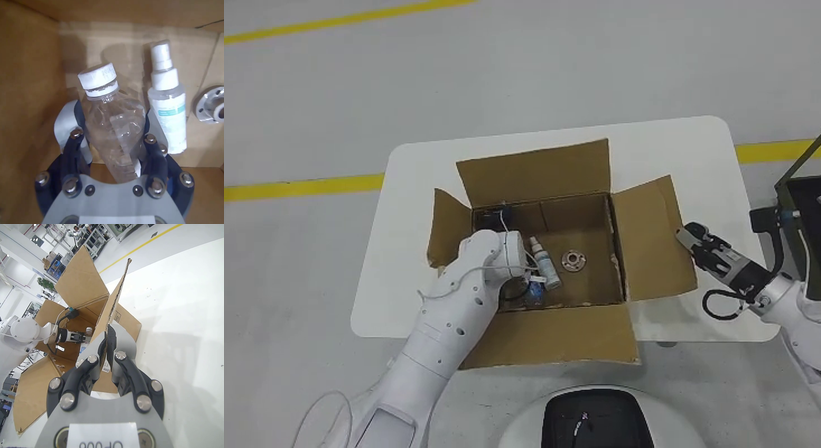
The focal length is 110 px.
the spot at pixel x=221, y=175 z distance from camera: 201 millimeters
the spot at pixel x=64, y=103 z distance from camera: 162 millimeters
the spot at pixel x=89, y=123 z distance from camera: 110 millimeters
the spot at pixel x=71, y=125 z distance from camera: 105 millimeters
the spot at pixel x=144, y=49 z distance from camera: 130 millimeters
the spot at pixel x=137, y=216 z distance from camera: 50 millimeters
